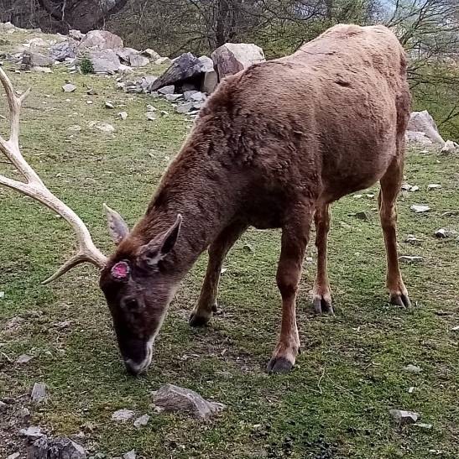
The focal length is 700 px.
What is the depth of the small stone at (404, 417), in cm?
361.1
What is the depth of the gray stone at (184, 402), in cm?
366.4
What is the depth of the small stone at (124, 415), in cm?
362.3
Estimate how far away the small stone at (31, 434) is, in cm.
345.5
